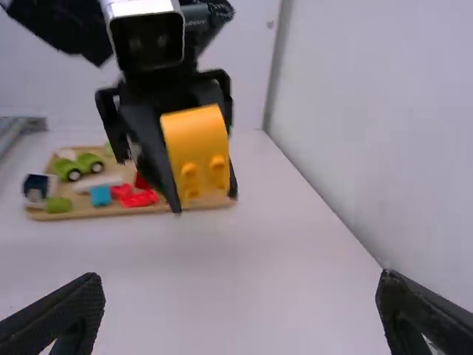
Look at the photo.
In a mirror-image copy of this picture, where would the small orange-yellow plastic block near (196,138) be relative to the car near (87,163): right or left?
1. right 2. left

2

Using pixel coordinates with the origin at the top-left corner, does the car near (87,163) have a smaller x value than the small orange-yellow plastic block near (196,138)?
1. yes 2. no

1

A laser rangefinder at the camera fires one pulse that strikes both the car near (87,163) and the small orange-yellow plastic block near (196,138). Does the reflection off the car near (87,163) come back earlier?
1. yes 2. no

2

